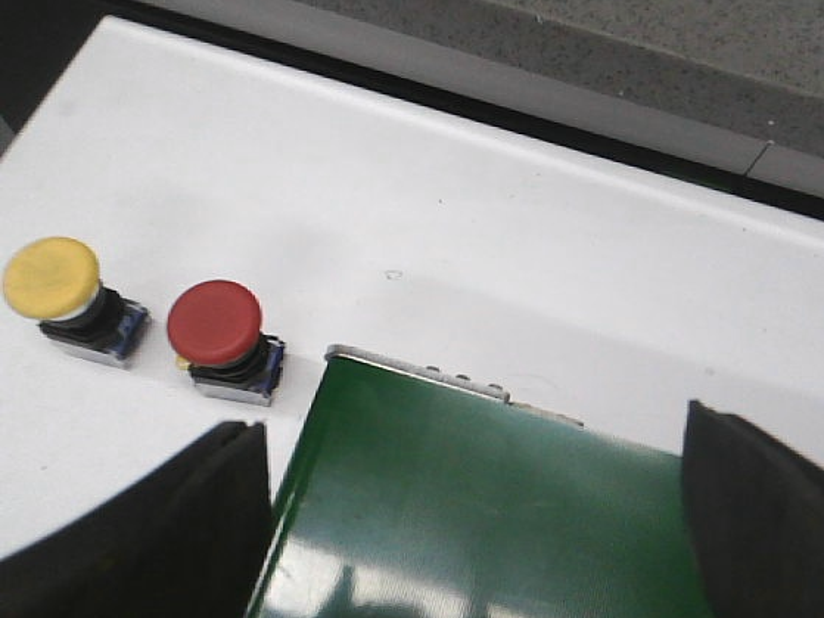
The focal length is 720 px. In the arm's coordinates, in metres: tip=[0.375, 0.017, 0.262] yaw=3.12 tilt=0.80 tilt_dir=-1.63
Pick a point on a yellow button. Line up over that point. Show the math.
Yellow button: at (50, 278)
Where the gripper would land: (434, 583)
Offset right in the image ≈ -0.164 m
Offset up in the image ≈ 0.113 m
Image right, in the arm's axes = (cos(yaw), sin(yaw)) = (cos(3.12), sin(3.12)) = (-1.000, 0.022)
Image up, in the arm's axes = (-sin(yaw), cos(yaw)) = (-0.022, -1.000)
Move = offset right × image right + offset up × image up = -0.164 × (-1.000, 0.022) + 0.113 × (-0.022, -1.000) = (0.162, -0.117) m
New position = tip + move = (0.375, 0.017) + (0.162, -0.117) = (0.537, -0.100) m
Distance to move = √(0.162² + (-0.117)²) = 0.200 m
Lined up already (within 0.02 m)? 0.200 ≥ 0.02, so no
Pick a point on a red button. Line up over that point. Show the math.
Red button: at (214, 320)
Where the gripper would land: (434, 583)
Offset right in the image ≈ -0.096 m
Offset up in the image ≈ 0.098 m
Image right, in the arm's axes = (cos(yaw), sin(yaw)) = (cos(3.12), sin(3.12)) = (-1.000, 0.022)
Image up, in the arm's axes = (-sin(yaw), cos(yaw)) = (-0.022, -1.000)
Move = offset right × image right + offset up × image up = -0.096 × (-1.000, 0.022) + 0.098 × (-0.022, -1.000) = (0.094, -0.100) m
New position = tip + move = (0.375, 0.017) + (0.094, -0.100) = (0.469, -0.083) m
Distance to move = √(0.094² + (-0.100)²) = 0.137 m
Lined up already (within 0.02 m)? 0.137 ≥ 0.02, so no
